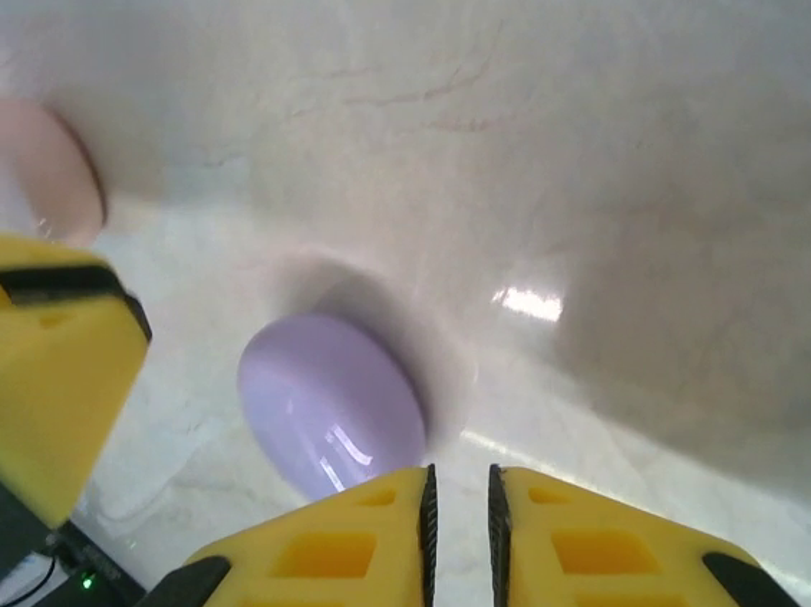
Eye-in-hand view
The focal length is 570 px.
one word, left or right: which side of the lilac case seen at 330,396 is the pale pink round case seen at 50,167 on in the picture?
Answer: left
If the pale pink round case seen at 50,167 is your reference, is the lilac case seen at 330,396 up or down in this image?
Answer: down
